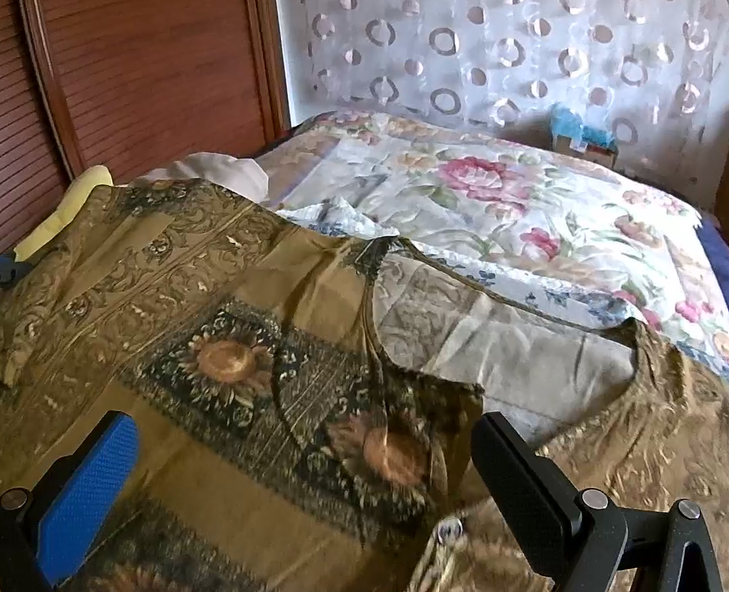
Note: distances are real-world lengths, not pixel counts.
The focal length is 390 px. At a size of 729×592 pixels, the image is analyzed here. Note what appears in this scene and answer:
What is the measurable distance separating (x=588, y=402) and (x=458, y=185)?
84.6 centimetres

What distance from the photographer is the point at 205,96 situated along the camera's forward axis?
3.015 ft

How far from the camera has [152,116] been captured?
30.68 inches

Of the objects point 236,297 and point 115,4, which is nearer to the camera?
point 236,297

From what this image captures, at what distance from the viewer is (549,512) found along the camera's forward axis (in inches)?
2.64

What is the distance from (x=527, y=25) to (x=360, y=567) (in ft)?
6.611

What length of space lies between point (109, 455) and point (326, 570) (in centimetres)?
10.7

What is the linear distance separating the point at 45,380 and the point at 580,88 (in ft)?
6.837

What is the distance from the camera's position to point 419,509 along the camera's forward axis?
157 mm

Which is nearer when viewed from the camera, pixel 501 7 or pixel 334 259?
pixel 334 259

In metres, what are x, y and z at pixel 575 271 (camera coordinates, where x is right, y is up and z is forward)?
(0.425, 0.050, 0.723)

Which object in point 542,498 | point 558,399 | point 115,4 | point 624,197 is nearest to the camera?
point 542,498

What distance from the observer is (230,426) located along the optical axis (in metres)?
0.184

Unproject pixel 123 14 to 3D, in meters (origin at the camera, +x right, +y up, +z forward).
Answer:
(-0.491, 0.627, 0.588)

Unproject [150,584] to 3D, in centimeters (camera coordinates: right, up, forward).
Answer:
(-8.8, -12.6, 12.1)

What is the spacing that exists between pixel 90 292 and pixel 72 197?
38.8 cm

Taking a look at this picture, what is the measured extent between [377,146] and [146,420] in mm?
1091

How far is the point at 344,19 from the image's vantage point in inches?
66.50

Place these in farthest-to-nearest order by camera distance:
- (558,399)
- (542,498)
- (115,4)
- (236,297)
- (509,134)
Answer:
(509,134) > (115,4) > (236,297) > (558,399) > (542,498)

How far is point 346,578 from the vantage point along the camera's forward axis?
135 millimetres

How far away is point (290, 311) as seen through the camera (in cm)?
24.6

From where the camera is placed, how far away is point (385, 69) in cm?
180.9

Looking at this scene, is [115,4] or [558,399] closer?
[558,399]
